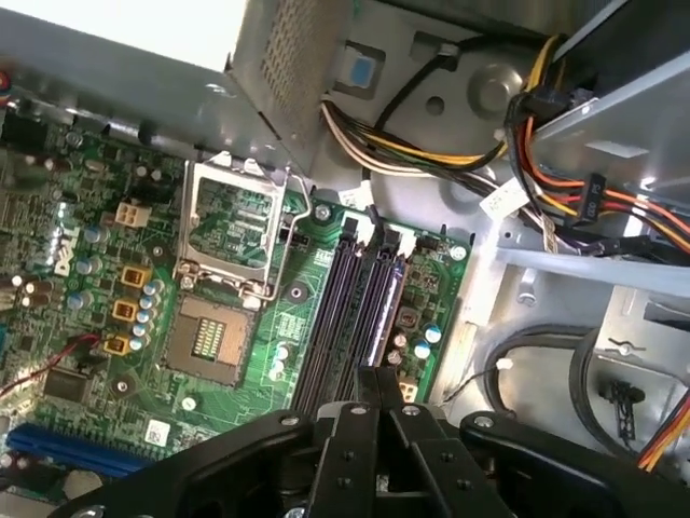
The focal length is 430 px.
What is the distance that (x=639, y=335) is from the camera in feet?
0.59

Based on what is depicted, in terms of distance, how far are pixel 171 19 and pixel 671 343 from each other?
0.21m

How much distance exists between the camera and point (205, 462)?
89mm

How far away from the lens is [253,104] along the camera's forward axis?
9.6 centimetres

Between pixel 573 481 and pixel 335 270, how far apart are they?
144mm

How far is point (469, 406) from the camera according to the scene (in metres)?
0.24

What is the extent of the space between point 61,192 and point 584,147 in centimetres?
23.8

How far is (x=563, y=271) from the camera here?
0.15 m

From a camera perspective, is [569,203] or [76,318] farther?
[76,318]

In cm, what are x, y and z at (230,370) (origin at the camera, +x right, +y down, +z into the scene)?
(-6.0, 5.6, 22.2)

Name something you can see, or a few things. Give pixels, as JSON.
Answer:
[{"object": "ram", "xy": [384, 309]}]

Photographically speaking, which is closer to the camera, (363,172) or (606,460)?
(606,460)

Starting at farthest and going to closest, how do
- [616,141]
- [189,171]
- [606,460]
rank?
1. [189,171]
2. [616,141]
3. [606,460]

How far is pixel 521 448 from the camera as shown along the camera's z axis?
3.88 inches

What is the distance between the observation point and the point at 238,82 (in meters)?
0.08

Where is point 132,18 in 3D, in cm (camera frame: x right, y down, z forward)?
(-3.8, -4.3, 7.4)

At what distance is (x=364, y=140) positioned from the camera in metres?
0.21
